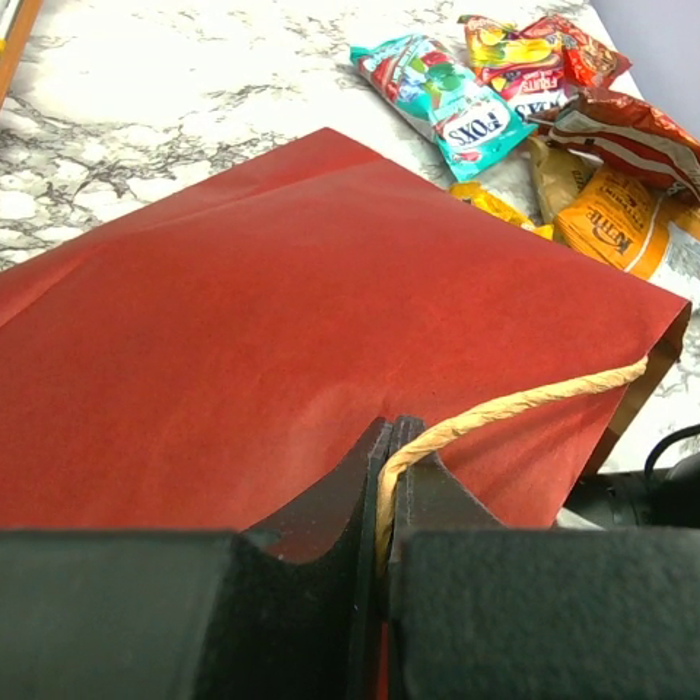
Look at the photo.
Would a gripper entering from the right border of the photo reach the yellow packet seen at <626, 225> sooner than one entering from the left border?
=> yes
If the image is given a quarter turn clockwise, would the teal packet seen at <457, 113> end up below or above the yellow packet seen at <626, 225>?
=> above
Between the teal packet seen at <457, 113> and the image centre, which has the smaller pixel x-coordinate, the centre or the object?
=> the centre
